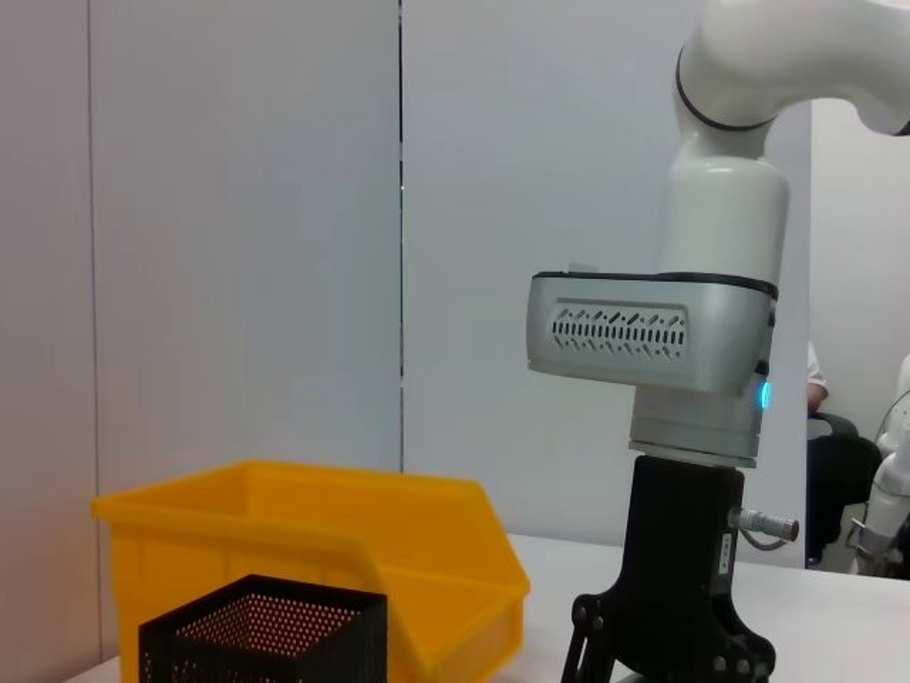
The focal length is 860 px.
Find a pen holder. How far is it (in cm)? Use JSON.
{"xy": [263, 633], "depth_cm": 38.8}
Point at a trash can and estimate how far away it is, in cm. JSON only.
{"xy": [312, 555], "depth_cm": 43.6}
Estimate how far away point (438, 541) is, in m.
0.548
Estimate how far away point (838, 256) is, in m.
2.271
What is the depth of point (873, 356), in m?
2.257
